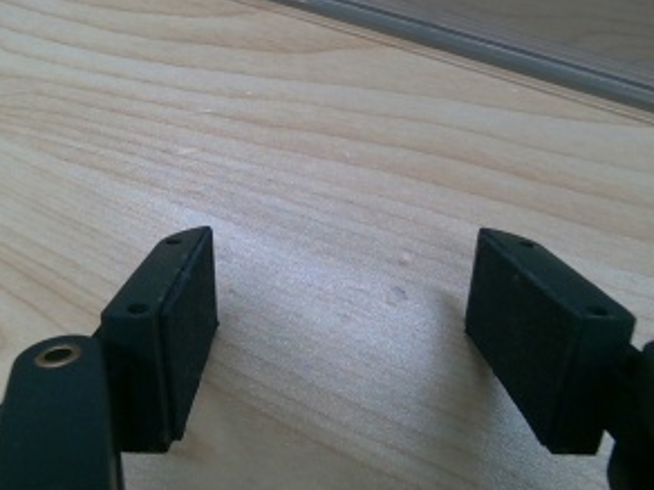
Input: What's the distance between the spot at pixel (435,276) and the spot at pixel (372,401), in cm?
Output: About 3.4 cm, straight-line.
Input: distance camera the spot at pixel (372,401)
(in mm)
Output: Somewhere near 103 mm.
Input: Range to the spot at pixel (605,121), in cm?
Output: The camera is 14.3 cm from the spot at pixel (605,121).
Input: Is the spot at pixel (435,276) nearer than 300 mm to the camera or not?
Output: yes
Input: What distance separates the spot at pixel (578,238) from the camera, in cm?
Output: Close to 12.4 cm.
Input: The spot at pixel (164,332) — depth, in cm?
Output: About 6.5 cm from the camera.
